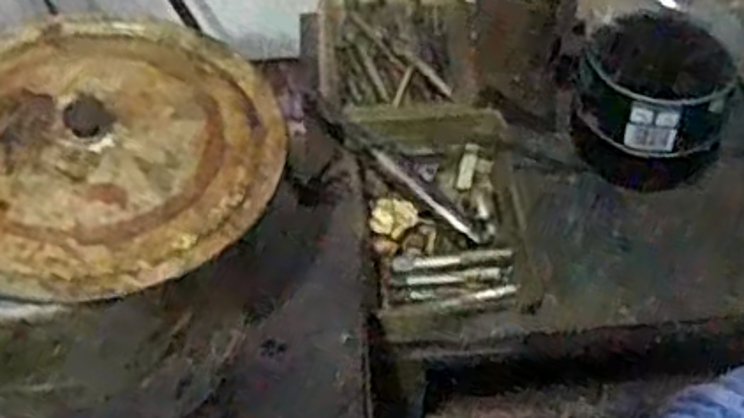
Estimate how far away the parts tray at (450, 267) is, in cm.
110.4
